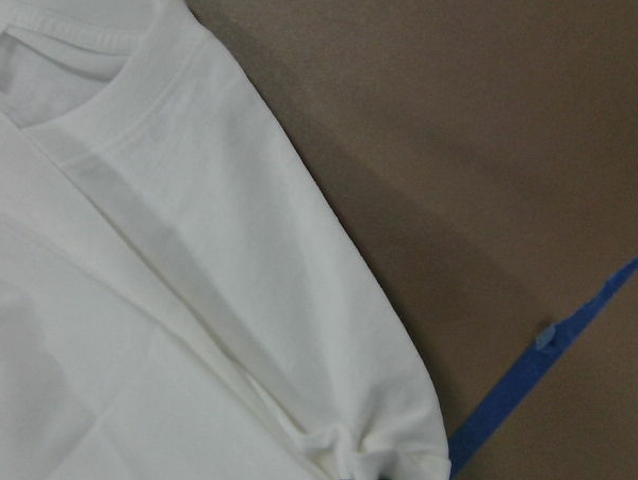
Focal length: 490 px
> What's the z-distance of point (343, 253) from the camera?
Somewhere near 17.9 centimeters.
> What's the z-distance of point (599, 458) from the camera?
Somewhere near 17.0 centimeters.
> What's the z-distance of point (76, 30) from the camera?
Somewhere near 21.1 centimeters.
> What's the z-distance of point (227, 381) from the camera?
Somewhere near 18.1 centimeters.
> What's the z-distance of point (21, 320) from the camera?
Somewhere near 21.4 centimeters.
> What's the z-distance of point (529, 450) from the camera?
Somewhere near 17.5 centimeters.
